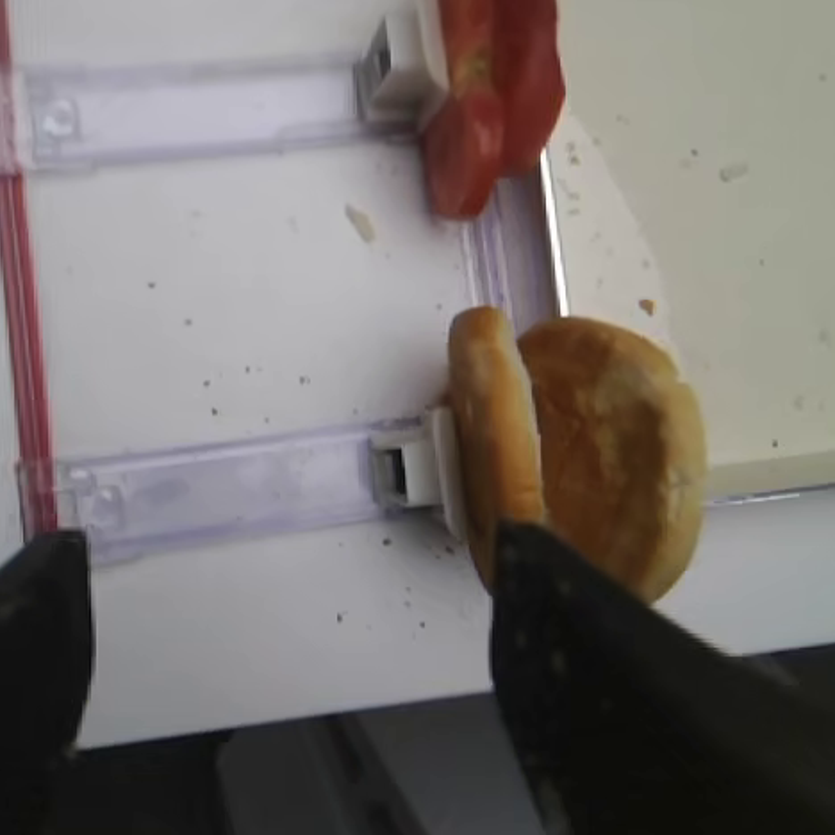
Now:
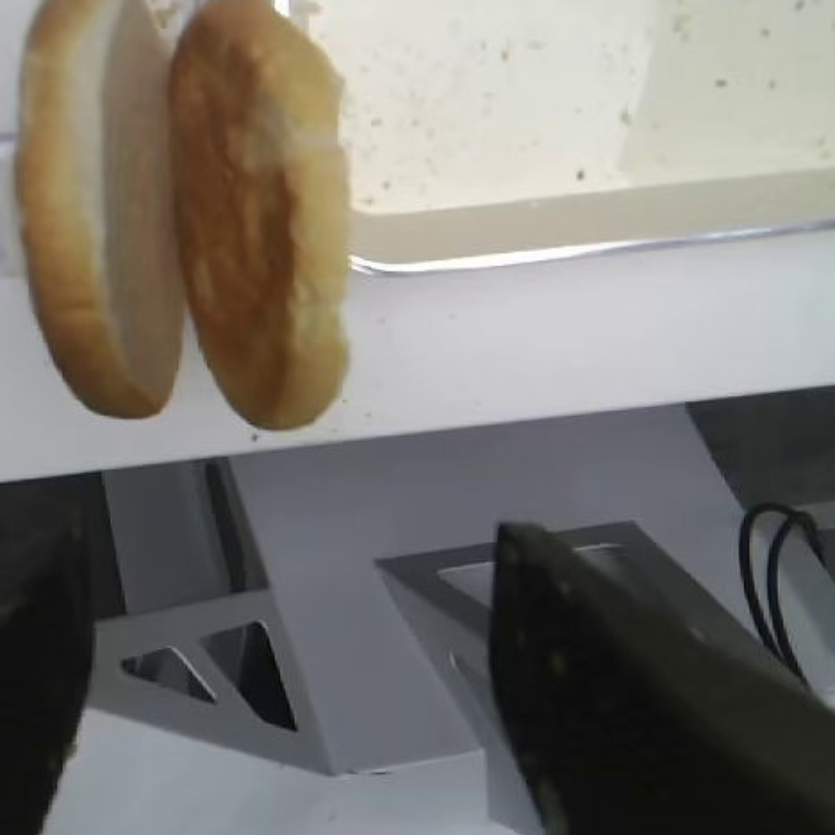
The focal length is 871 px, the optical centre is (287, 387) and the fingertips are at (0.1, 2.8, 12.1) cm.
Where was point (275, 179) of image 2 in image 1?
[635, 408]
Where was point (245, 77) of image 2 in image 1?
[598, 353]
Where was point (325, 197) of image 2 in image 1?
[685, 409]
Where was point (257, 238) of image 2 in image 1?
[612, 457]
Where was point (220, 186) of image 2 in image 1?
[564, 432]
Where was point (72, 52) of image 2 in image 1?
[499, 340]
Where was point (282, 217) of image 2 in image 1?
[647, 430]
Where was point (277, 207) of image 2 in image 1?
[637, 428]
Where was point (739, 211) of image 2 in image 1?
out of view
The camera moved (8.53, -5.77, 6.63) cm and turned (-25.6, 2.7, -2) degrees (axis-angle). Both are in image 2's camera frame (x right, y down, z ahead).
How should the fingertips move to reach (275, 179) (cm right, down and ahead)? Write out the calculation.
Same point in image 1: (635, 408)
Lens distortion: small
Corrected for the turn = (635, 408) rotated by (25.6, -2.7, 2) degrees = (623, 12)
Disparity in x = 623 - 275 = 348 px
Pixels from centre = 623 - 287 = 336 px
Depth = (focal length * move right - pixels from centre * move ahead) / disparity = (871 * 8.53 - 336 * 6.63) / 348 = (7429.63 - 2227.68) / 348 = 5201.95 / 348 = 14.9 cm
Right of the camera = (x - centre x) * depth / focal length = (275 - 287) * 14.9 / 871 = -0.2 cm
Down from the camera = (y - centre y) * depth / focal length = (179 - 387) * 14.9 / 871 = -3.6 cm
Offset = (right, down, depth) - fingertips = (-0.2, -3.6, 14.9) - (0.1, 2.8, 12.1) = (-0.3, -6.4, 2.8) cm
If I closed now, would that point be between the fingertips? no
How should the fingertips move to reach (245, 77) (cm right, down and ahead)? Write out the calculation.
Same point in image 1: (598, 353)
Lens distortion: small
Corrected for the turn = (598, 353) rotated by (25.6, -2.7, 2) degrees = (596, -56)
Disparity in x = 596 - 245 = 351 px
Pixels from centre = 596 - 287 = 309 px
Depth = (focal length * move right - pixels from centre * move ahead) / disparity = (871 * 8.53 - 309 * 6.63) / 351 = (7429.63 - 2048.67) / 351 = 5380.96 / 351 = 15.3 cm
Right of the camera = (x - centre x) * depth / focal length = (245 - 287) * 15.3 / 871 = -0.7 cm
Down from the camera = (y - centre y) * depth / focal length = (77 - 387) * 15.3 / 871 = -5.4 cm
Offset = (right, down, depth) - fingertips = (-0.7, -5.4, 15.3) - (0.1, 2.8, 12.1) = (-0.8, -8.2, 3.2) cm
If I closed now, would that point be between the fingertips? no
